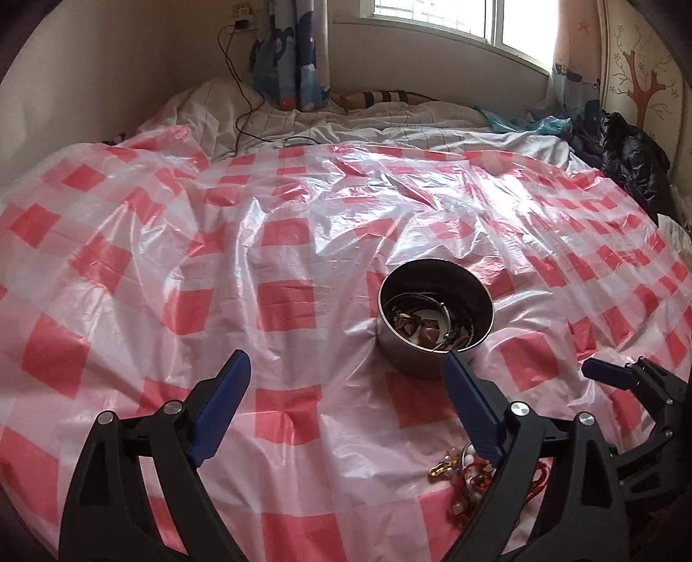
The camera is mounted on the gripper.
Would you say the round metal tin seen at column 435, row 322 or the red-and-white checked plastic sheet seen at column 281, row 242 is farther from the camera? The red-and-white checked plastic sheet
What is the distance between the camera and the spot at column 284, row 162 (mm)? 504 millimetres
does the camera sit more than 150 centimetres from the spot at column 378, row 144 No
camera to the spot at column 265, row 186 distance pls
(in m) 0.400 metres
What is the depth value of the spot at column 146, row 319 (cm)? 19.6 centimetres
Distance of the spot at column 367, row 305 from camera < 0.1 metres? No
